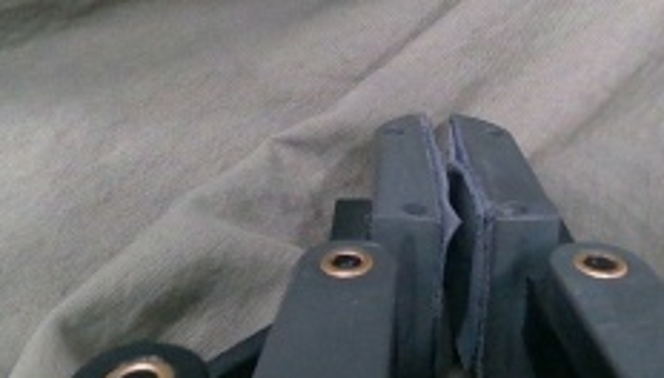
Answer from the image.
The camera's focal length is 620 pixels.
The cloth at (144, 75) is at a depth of 5 in.
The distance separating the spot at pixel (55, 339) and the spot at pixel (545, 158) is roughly 4 in.
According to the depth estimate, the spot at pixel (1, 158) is 5 in from the camera.
